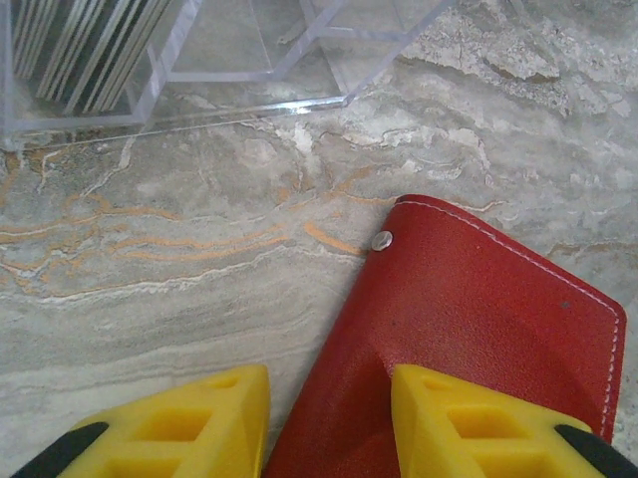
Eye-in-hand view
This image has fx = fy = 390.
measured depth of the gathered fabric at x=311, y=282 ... No gathered fabric visible.
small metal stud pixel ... x=381, y=239
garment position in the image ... Not in the image.
